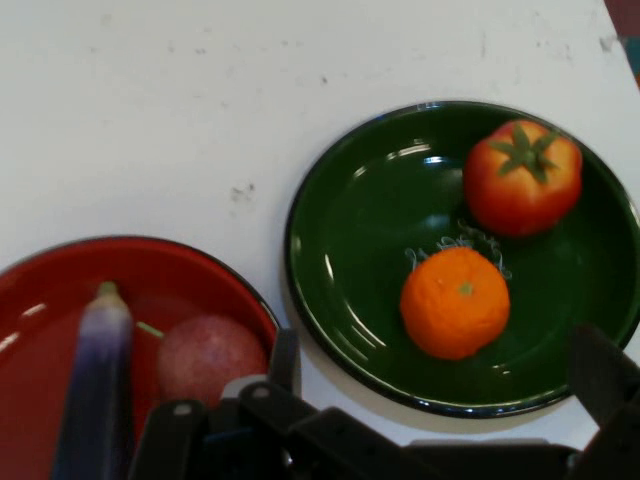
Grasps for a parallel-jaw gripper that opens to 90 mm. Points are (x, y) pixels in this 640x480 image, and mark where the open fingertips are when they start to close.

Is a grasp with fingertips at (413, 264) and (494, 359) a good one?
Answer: Yes

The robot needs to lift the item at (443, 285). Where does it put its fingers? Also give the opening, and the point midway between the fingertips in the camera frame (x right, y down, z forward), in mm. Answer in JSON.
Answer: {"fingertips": [[385, 288], [521, 334]], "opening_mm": 84, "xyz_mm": [80, 44, 371]}

